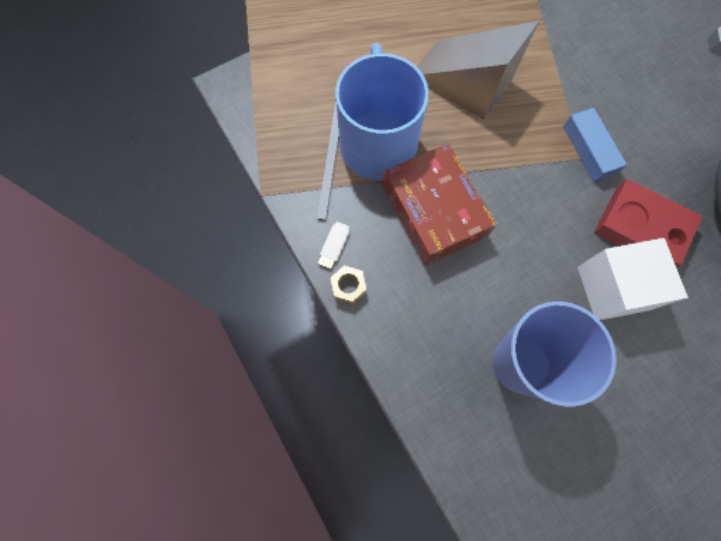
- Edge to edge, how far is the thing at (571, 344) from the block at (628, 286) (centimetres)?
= 5
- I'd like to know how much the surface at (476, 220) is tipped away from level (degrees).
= 0
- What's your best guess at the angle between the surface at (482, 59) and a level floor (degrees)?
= 42
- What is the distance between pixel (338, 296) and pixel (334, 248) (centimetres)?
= 5
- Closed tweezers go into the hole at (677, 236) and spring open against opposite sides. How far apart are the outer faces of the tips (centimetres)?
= 2
